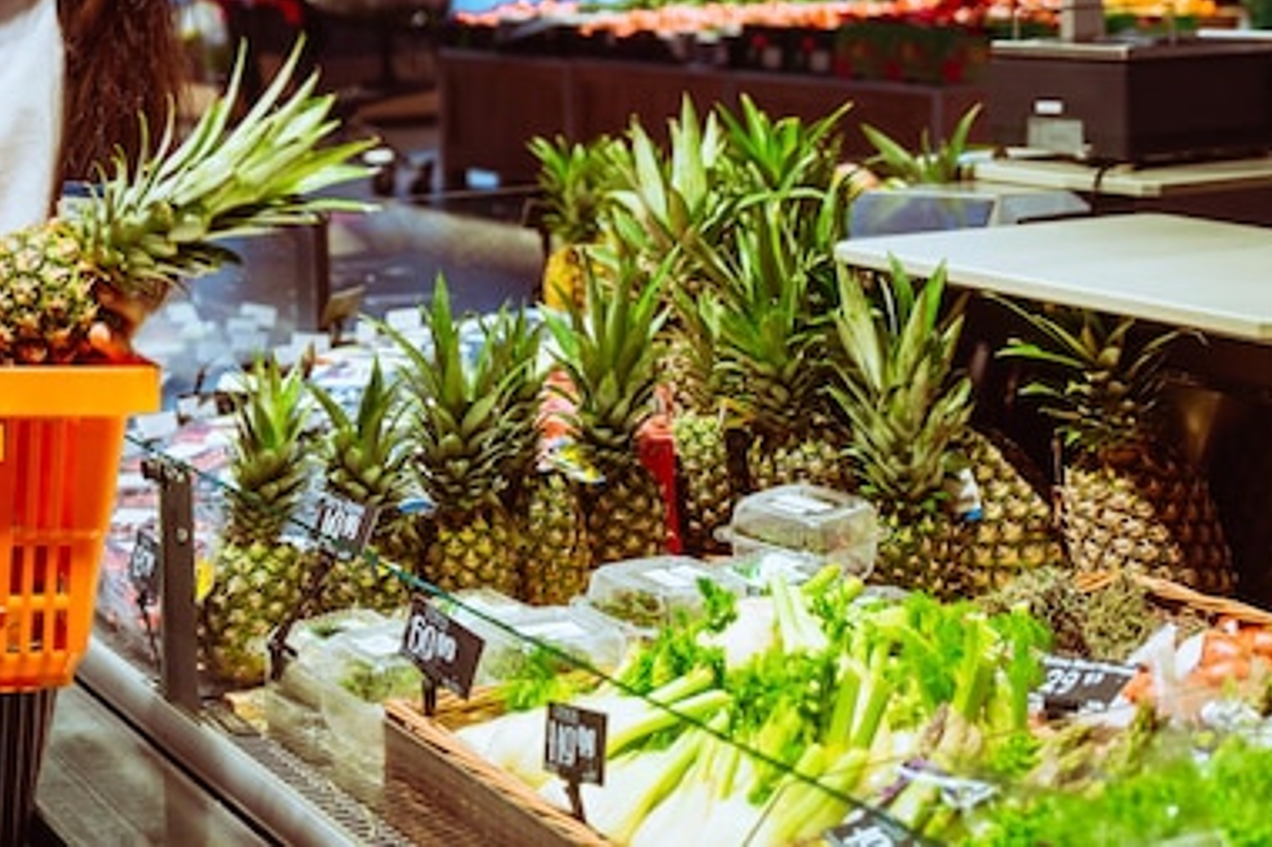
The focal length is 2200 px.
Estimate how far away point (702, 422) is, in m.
3.213
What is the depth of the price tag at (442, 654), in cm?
228.5
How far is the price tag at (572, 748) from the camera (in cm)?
207.8
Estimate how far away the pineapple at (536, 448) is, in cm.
289.6
